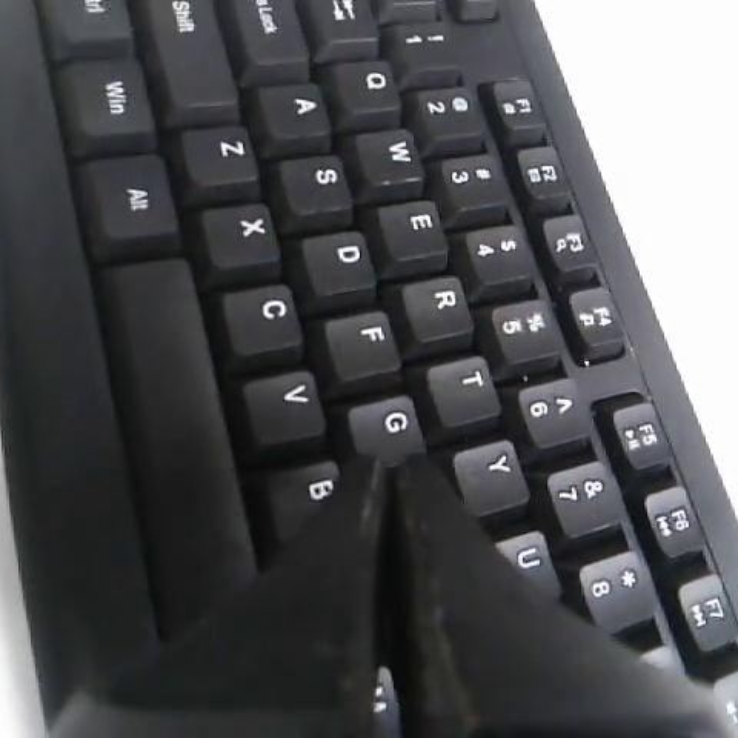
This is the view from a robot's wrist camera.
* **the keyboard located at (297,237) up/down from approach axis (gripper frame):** Up 3.6 cm
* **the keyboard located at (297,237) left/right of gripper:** Left
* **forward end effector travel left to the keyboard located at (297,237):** 6.2 cm
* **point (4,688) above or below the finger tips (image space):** Below
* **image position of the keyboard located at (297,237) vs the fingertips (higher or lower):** Higher
